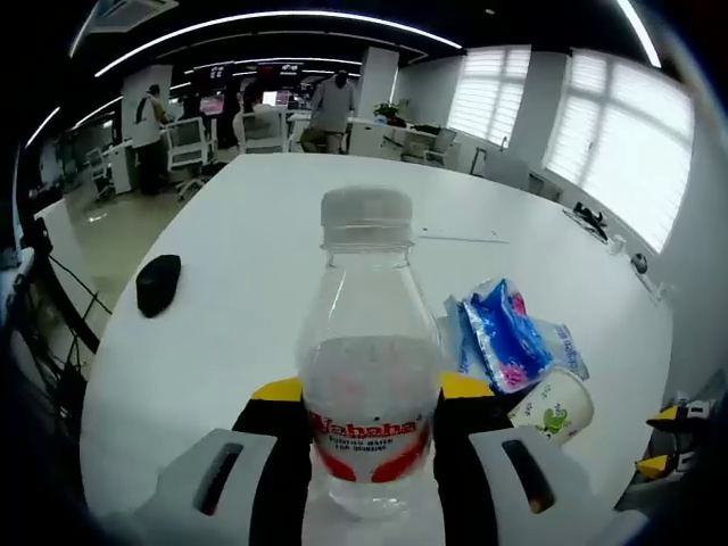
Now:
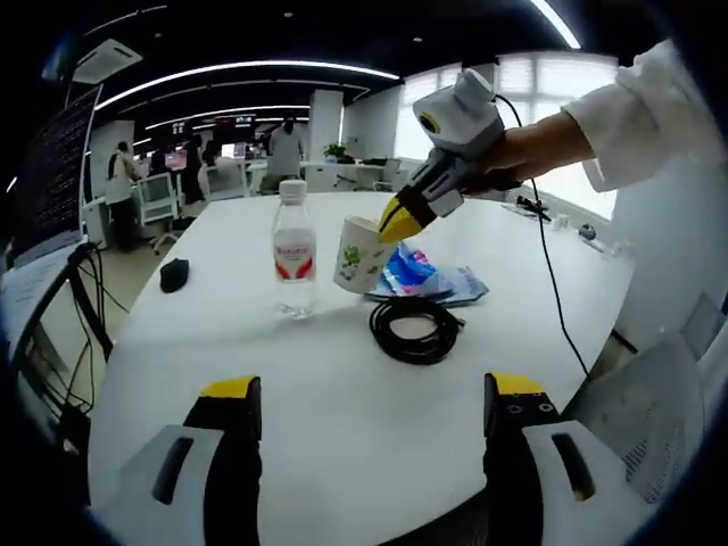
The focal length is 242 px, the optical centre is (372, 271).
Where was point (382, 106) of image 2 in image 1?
[440, 73]
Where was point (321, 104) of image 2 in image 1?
[374, 62]
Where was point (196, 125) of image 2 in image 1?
[236, 72]
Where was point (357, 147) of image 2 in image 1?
[409, 110]
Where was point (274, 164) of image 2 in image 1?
[319, 119]
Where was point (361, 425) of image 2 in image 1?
out of view
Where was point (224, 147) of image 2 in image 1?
[266, 94]
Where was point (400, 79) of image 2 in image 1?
[463, 49]
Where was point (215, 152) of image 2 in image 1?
[254, 99]
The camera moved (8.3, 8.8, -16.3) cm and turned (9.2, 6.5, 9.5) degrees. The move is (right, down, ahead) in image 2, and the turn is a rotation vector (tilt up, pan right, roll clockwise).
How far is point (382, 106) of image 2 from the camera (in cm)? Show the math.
In image 1: (440, 73)
Lens distortion: too large to triangulate
Depth ≈ 471.0 cm
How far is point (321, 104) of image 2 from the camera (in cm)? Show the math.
In image 1: (374, 62)
Lens distortion: too large to triangulate
Depth ≈ 485.4 cm
